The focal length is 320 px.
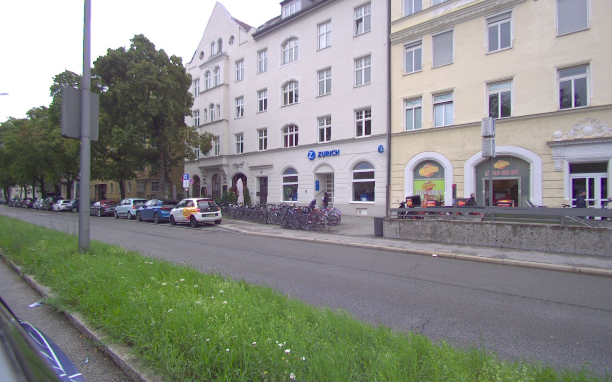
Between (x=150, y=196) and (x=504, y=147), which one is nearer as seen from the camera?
(x=504, y=147)

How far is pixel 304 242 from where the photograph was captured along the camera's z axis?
11.7m

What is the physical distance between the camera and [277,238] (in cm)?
1275

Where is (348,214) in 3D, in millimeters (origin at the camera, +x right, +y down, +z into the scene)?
(3319, 1665, 22191)

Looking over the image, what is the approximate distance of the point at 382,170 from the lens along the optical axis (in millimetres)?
20693

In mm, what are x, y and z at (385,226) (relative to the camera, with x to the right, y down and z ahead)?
(3050, 1286, 11507)

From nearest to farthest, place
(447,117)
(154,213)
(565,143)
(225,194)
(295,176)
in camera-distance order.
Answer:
(565,143) < (447,117) < (154,213) < (295,176) < (225,194)

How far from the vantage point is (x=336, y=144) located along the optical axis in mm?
23035

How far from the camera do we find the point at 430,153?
61.1 feet

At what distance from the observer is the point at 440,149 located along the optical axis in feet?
60.1

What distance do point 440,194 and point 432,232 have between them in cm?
899

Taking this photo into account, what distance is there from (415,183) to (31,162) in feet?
164

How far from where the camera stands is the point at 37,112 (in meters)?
39.7

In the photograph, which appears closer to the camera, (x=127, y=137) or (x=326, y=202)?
(x=326, y=202)

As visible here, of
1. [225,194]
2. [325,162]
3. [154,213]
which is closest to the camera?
[154,213]

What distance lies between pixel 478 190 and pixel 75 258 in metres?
18.0

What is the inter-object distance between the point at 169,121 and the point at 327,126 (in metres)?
12.7

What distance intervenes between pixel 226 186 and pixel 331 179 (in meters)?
12.0

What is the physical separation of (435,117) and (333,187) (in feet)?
30.0

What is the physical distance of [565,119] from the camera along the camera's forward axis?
14.7m

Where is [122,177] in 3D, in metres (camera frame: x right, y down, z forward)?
(-17.50, -1.18, 31.20)

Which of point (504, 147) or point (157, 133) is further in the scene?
point (157, 133)

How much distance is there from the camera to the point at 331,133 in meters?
23.5
